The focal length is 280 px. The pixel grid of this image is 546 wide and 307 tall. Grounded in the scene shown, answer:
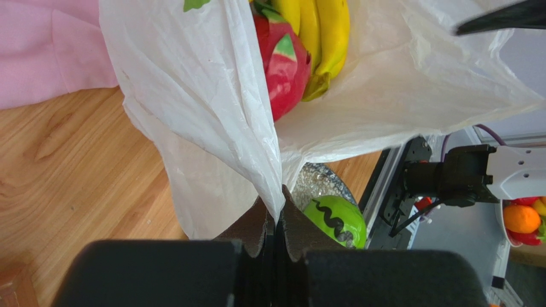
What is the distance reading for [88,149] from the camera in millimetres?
249

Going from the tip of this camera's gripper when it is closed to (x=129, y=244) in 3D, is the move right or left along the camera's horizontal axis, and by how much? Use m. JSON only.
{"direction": "left", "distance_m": 0.017}

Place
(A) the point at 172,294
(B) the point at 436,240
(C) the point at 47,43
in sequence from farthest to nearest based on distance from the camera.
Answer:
1. (B) the point at 436,240
2. (C) the point at 47,43
3. (A) the point at 172,294

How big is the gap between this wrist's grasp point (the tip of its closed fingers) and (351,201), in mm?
286

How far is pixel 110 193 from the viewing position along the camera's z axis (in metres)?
0.26

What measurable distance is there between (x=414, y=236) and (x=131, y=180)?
49.9 centimetres

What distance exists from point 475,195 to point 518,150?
82 mm

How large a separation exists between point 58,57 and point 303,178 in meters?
0.28

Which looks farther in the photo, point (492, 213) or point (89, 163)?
point (492, 213)

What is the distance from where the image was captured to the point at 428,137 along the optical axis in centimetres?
57.6

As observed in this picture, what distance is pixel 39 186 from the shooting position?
228 millimetres

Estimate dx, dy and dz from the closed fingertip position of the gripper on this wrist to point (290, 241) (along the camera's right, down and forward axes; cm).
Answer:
(0.4, 0.4, -7.5)

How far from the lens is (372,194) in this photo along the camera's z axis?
0.48 m

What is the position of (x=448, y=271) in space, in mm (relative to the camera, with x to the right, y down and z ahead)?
(19, 13, 31)

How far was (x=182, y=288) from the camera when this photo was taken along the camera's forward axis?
29 mm

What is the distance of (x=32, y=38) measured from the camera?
206 mm

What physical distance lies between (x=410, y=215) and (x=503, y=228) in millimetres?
399

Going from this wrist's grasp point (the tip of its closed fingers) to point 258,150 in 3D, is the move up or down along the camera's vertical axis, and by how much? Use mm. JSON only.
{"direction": "up", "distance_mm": 21}

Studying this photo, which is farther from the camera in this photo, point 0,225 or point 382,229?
point 382,229

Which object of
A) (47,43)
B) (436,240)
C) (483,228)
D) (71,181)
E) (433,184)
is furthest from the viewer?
(483,228)

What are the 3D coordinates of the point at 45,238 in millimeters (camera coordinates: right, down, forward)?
(-193, 69, 229)

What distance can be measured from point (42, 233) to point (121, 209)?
0.06 m

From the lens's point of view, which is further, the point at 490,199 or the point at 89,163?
the point at 490,199

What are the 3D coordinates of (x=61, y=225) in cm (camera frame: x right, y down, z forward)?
(-18.5, 6.0, 23.5)

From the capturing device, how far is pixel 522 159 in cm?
35.5

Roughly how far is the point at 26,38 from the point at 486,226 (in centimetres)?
93.1

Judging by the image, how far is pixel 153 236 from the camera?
27.5 cm
